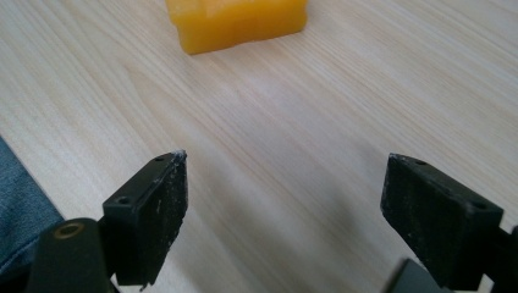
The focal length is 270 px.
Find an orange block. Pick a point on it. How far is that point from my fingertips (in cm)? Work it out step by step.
Where the fingertips would meet: at (279, 161), depth ~ 11.2 cm
Orange block: at (238, 21), depth ~ 13.3 cm
Ahead = object depth - fingertip depth = 13.3 - 11.2 = 2.1 cm
Right of the fingertips ~ -1.9 cm
Down from the fingertips ~ -6.9 cm
Straight-line distance = sqrt(ahead**2 + right**2 + down**2) = sqrt(2.1**2 + (-1.9)**2 + (-6.9)**2) = 7.5 cm
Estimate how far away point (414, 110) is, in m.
0.139
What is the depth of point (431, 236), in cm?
7.1
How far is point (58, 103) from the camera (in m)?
0.139
